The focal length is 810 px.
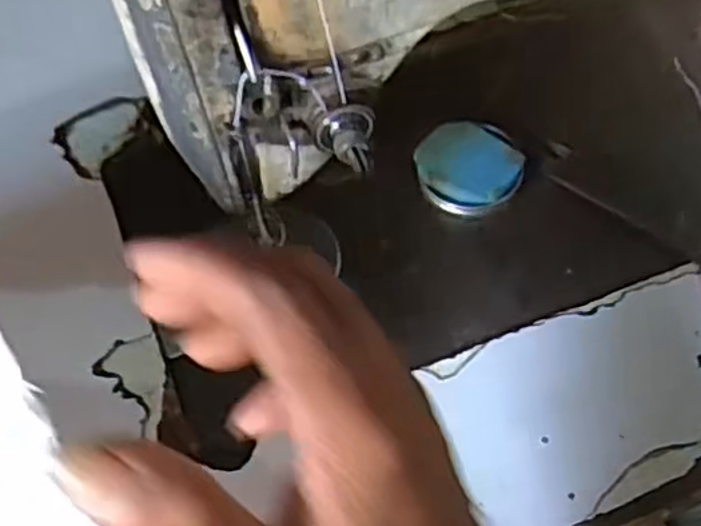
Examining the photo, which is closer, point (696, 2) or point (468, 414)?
point (468, 414)

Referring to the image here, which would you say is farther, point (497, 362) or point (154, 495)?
point (497, 362)

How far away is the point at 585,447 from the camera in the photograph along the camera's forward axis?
1.164 feet

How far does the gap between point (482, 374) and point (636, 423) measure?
7.5cm

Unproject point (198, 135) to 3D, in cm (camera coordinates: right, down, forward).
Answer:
(-5.0, -4.2, 29.1)

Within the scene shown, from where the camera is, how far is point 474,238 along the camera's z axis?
0.424 m

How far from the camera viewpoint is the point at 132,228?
0.444 meters

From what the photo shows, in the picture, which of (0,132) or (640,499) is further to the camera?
(0,132)

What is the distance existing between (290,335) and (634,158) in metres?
0.287

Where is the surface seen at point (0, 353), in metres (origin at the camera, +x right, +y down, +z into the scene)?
(-0.108, 0.029, 0.265)

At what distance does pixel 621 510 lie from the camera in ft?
1.131

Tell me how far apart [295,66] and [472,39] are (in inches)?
9.45

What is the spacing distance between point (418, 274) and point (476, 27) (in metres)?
0.169

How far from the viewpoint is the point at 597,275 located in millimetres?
406

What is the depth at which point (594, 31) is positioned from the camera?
1.592 ft

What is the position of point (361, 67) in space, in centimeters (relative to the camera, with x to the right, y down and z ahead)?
(0.5, -6.7, 29.4)

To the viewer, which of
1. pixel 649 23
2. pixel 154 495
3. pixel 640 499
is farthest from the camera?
pixel 649 23

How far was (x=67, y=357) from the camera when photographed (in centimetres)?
42.3

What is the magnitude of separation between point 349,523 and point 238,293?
69mm

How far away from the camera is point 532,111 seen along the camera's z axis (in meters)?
0.460

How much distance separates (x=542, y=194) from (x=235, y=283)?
0.816ft

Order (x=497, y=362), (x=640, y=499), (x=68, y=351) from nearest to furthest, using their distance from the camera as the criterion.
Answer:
(x=640, y=499) → (x=497, y=362) → (x=68, y=351)

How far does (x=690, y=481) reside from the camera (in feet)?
1.151
